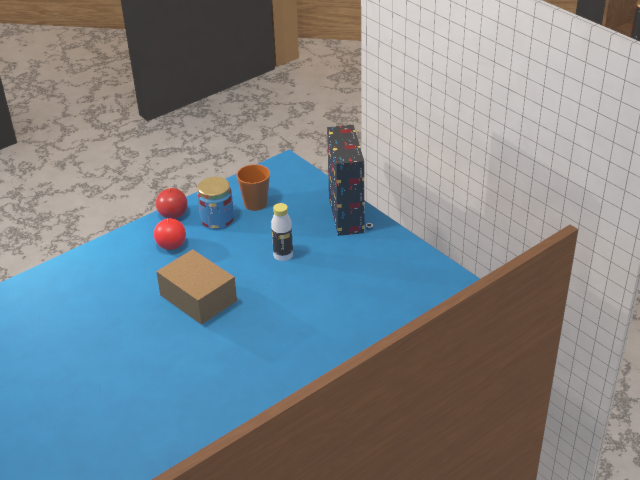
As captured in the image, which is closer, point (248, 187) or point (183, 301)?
point (183, 301)

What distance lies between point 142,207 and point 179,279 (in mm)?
1942

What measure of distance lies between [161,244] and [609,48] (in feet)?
3.39

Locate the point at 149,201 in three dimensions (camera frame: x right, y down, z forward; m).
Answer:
(-0.679, -0.153, 4.003)

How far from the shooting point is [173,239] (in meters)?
2.23

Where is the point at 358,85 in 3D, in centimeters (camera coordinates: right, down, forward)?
(17.9, -71.9, 467.6)

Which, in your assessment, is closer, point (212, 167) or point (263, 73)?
point (212, 167)

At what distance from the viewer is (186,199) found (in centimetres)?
234.9

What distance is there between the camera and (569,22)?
2.01 metres

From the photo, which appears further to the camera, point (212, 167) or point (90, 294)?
point (212, 167)

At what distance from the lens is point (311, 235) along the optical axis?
2300 mm

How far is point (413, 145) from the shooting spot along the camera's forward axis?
259.0 cm

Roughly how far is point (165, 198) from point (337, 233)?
1.331ft

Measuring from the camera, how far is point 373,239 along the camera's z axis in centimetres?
228.3

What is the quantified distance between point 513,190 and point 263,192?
585 millimetres

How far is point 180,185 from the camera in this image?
408.3cm

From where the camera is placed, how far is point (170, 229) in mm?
2232
